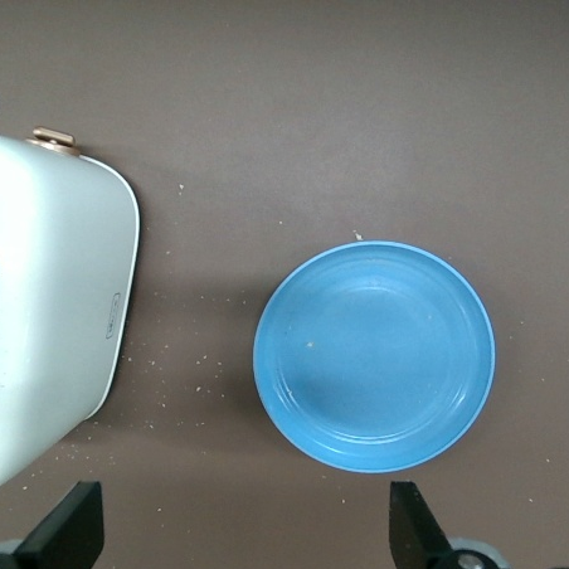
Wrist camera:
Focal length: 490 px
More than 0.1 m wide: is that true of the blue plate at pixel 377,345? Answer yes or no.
yes
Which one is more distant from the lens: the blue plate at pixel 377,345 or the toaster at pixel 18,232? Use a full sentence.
Of the blue plate at pixel 377,345 and the toaster at pixel 18,232, the more distant from the viewpoint is the blue plate.
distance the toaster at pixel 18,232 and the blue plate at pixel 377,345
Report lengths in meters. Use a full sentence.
distance from the toaster at pixel 18,232 to the blue plate at pixel 377,345 is roughly 0.286 m
